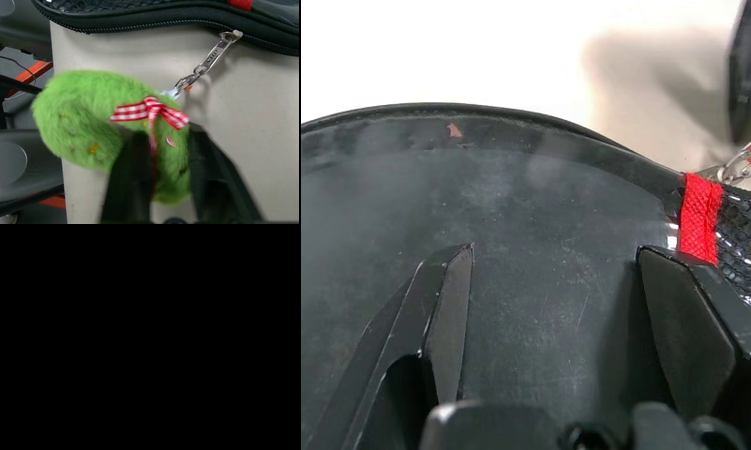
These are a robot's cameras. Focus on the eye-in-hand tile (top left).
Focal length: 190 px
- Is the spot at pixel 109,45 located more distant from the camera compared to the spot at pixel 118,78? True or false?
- True
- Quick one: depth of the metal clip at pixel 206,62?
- 11.2 cm
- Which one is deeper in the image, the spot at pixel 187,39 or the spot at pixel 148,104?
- The spot at pixel 187,39
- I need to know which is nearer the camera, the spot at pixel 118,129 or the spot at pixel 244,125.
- The spot at pixel 118,129
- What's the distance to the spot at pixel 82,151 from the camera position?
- 8.7 cm
